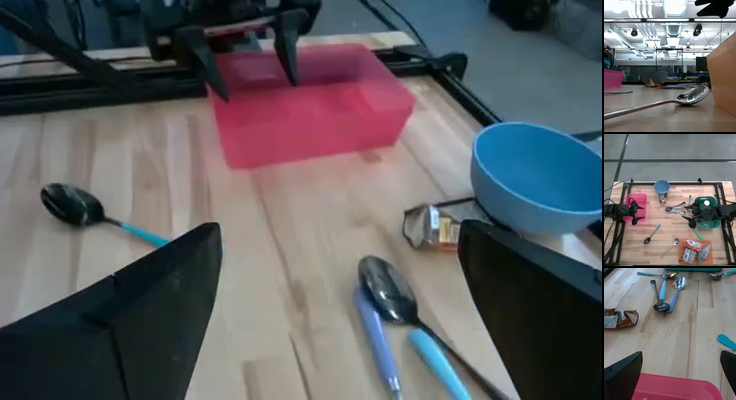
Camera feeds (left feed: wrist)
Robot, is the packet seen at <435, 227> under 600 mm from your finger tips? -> Yes
